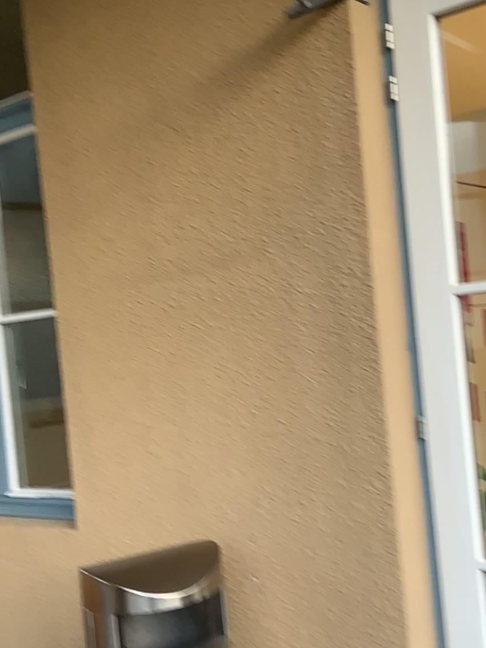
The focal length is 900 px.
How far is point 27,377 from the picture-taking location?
3.80m

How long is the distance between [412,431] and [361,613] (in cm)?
55

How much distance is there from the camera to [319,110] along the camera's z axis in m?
2.60

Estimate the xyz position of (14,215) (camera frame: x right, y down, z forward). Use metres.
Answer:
(-0.97, -0.46, 3.91)

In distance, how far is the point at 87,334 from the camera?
327 cm

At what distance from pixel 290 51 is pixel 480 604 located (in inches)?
68.2

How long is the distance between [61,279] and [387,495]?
1500mm

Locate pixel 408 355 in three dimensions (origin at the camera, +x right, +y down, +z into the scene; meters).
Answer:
(0.47, 0.09, 2.54)

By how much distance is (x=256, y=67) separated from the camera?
2736 millimetres

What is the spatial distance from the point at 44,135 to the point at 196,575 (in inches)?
69.4

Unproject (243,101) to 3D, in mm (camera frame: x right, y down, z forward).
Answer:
(2, -679, 2768)

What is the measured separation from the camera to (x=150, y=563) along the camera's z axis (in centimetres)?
243

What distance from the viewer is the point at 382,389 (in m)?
2.52

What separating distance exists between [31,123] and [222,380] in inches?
50.9

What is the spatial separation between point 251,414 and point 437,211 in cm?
84

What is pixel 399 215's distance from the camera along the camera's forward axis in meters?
2.57

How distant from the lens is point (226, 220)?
2.83m

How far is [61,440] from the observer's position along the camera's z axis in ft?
11.8
